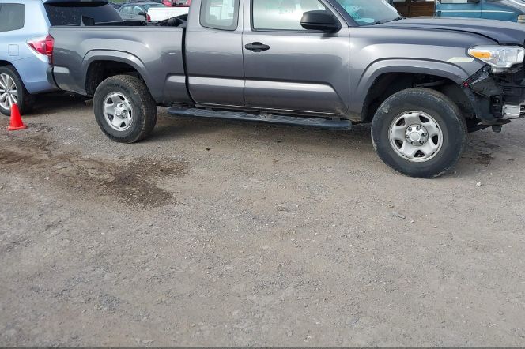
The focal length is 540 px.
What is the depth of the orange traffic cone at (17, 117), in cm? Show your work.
Opposite edges: (15, 103), (11, 131)
Real span ≈ 37.1 cm
Span in the image = √((15 - 11)² + (131 - 103)²) = 28 px
Depth = focal length × real span / span in the image = 540 × 37.1 / 28 = 715.5 cm
